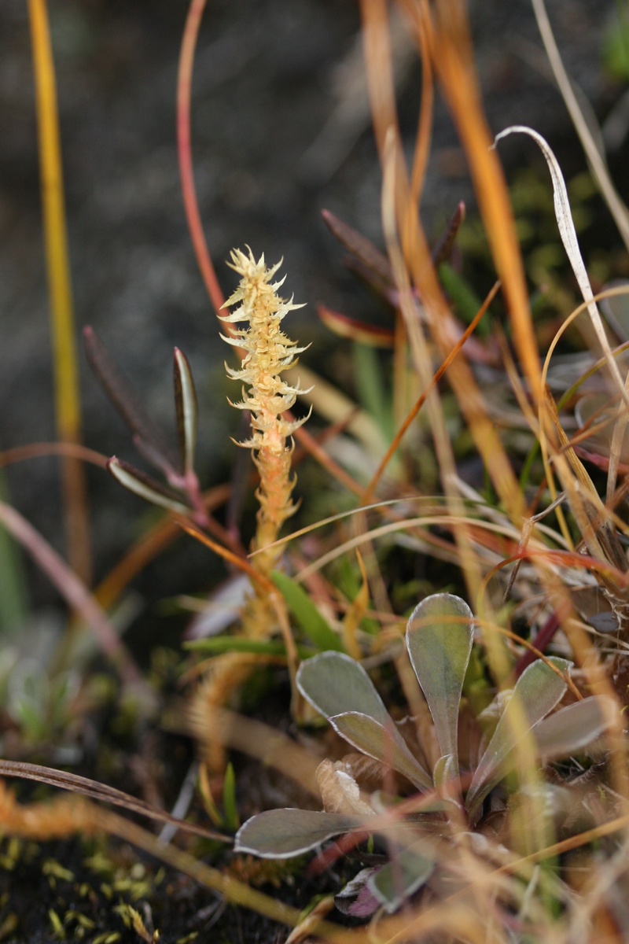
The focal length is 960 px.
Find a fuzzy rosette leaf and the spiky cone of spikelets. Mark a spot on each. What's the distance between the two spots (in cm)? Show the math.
Fuzzy rosette leaf: pixel (443, 661), depth ≈ 9.8 cm
Spiky cone of spikelets: pixel (264, 451), depth ≈ 9.6 cm
Difference across the image ≈ 2.8 cm
Depth difference = 9.8 - 9.6 = 0.2 cm
Straight-line distance = √(difference across the image² + depth difference²) = √(2.8² + 0.2²) = 2.8 cm
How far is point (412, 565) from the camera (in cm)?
12.8
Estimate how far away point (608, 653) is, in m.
0.100
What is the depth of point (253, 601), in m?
0.112
